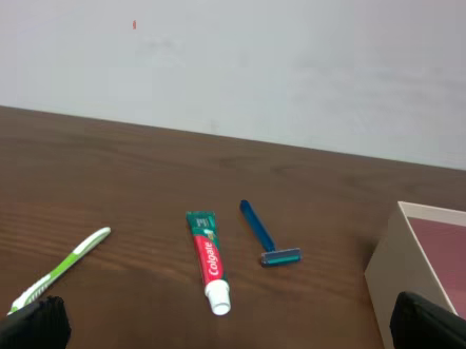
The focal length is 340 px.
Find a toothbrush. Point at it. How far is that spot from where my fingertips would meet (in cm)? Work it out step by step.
Where the fingertips would meet: at (218, 312), depth ≈ 9.5 cm
Toothbrush: at (79, 249), depth ≈ 33.4 cm
Ahead = object depth − fingertip depth = 33.4 − 9.5 = 23.9 cm
Right of the fingertips ≈ -13.9 cm
Down from the fingertips ≈ 2.3 cm
Total distance = √(ahead² + right² + down²) = √(23.9² + (-13.9)² + 2.3²) = 27.7 cm
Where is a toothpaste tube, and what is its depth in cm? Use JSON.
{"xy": [201, 219], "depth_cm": 38.7}
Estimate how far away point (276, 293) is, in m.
0.322
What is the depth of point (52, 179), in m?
0.448
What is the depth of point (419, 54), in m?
0.516
